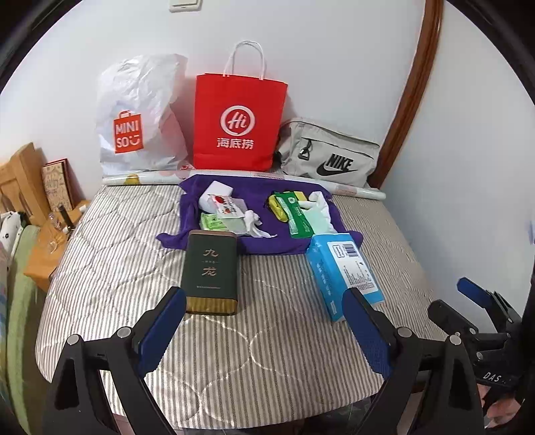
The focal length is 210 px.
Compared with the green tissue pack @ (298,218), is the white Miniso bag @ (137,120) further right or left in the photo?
left
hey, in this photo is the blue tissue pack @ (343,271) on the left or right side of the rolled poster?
right
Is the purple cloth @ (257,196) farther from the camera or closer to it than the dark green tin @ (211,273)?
farther
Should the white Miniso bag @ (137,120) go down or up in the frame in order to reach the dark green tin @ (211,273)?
down
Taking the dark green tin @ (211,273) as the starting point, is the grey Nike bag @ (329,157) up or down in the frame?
up
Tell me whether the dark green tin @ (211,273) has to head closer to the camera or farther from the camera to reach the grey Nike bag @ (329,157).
farther
